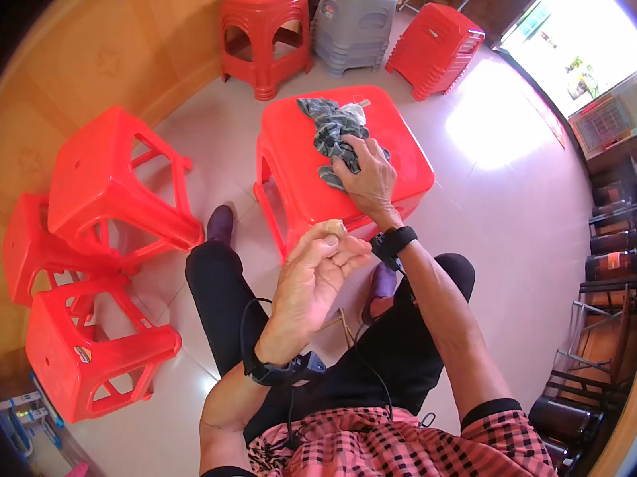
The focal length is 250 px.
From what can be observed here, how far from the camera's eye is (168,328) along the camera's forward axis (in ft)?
2.174

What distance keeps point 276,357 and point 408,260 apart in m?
0.224

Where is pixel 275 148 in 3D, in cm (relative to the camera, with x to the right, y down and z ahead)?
(-7.7, -16.2, 41.5)

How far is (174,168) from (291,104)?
49.2cm

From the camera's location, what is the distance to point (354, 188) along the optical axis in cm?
36.3

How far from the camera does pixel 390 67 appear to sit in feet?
3.432

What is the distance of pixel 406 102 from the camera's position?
112.0cm

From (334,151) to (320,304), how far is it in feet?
0.763

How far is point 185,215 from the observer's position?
26.87 inches

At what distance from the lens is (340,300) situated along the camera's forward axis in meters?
0.821

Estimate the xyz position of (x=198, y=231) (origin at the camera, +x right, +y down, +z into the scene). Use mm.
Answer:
(-395, -25, 742)

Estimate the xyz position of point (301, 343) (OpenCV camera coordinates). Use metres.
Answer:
(-0.020, 0.114, 0.248)

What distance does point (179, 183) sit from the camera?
68.0cm

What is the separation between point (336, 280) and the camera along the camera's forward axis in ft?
0.908

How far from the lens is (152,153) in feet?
2.030
